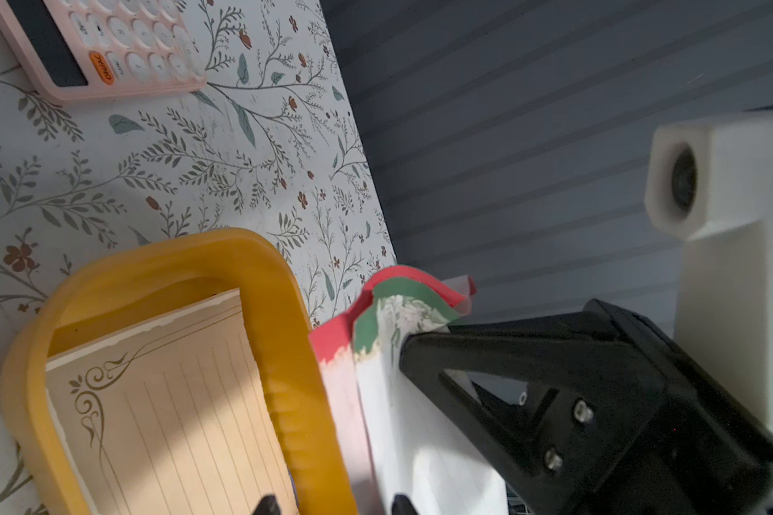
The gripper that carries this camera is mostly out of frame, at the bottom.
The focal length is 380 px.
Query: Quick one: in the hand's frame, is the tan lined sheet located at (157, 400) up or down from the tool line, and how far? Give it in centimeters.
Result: 5.7 cm down
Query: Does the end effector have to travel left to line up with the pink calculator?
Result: Yes
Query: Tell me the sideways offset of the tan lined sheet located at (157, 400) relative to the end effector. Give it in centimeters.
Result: 9.8 cm left
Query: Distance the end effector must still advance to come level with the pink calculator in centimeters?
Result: Roughly 19.8 cm
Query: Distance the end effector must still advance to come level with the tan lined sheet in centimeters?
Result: Roughly 10.4 cm
